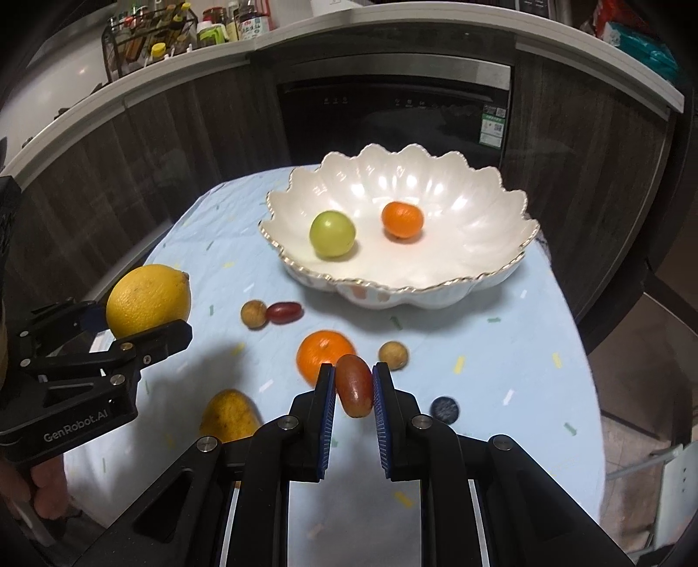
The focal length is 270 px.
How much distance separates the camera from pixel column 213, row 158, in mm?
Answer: Approximately 560 mm.
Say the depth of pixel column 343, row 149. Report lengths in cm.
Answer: Approximately 61 cm.
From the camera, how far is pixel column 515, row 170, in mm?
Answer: Approximately 409 mm.
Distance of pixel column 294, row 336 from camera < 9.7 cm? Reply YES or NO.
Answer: NO.
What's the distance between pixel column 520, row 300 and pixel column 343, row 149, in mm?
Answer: Approximately 573 mm.
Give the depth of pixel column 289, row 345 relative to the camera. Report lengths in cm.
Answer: Approximately 23 cm.
